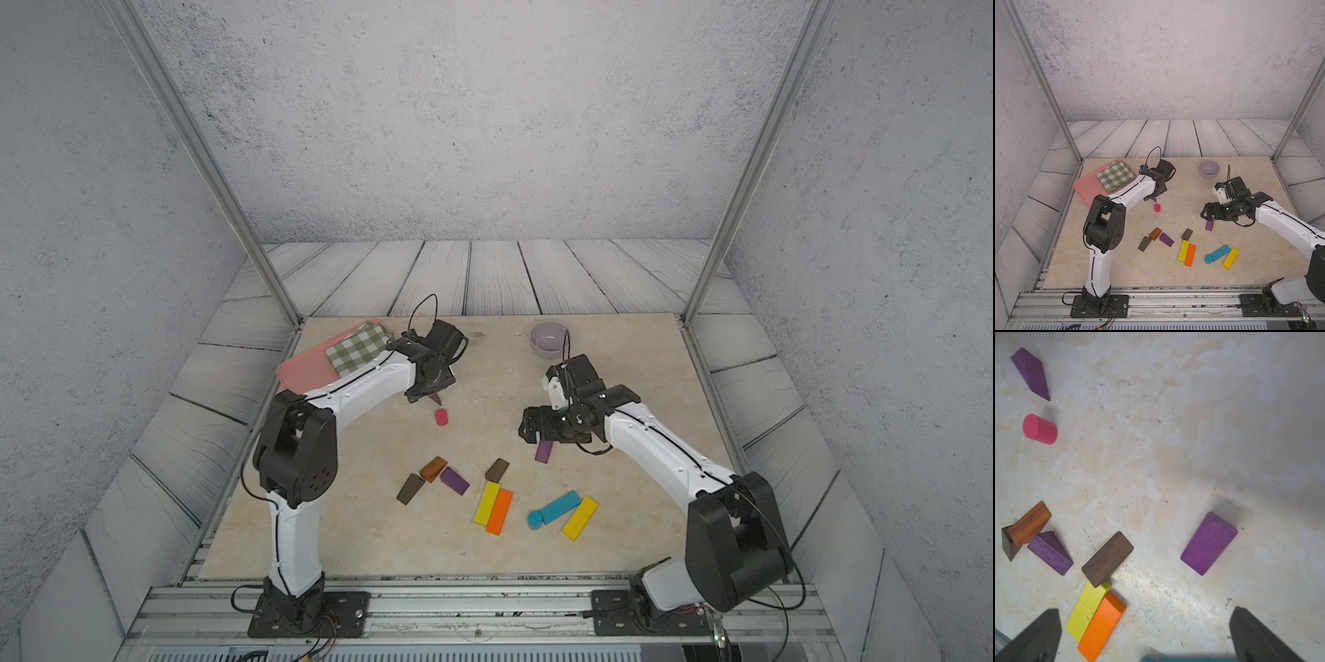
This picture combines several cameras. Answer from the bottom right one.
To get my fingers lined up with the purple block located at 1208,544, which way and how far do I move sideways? 5.7 centimeters right
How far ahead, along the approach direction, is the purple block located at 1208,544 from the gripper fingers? roughly 8.1 centimeters
